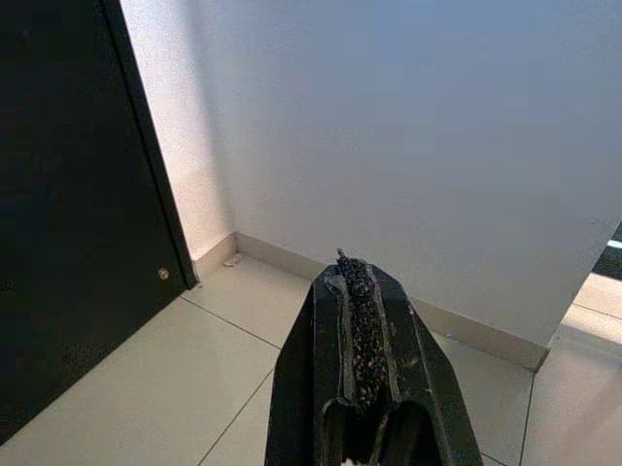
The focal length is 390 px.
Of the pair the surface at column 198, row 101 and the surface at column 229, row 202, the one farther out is the surface at column 229, row 202.
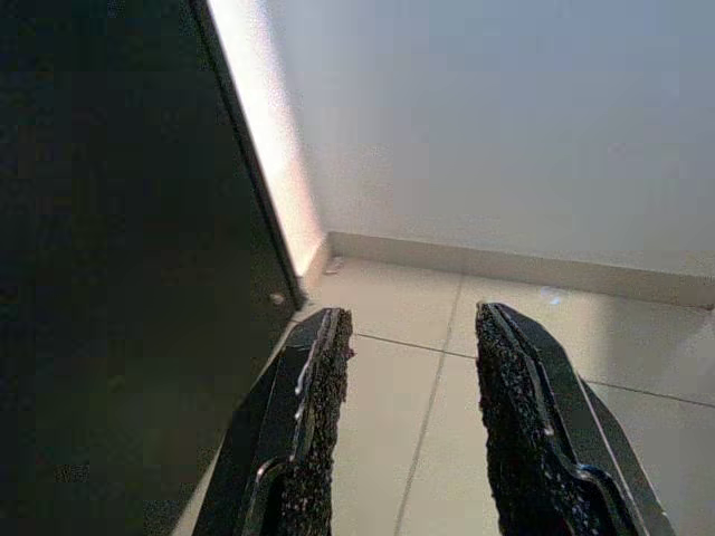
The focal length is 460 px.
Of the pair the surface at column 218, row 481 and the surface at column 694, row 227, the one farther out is the surface at column 694, row 227.
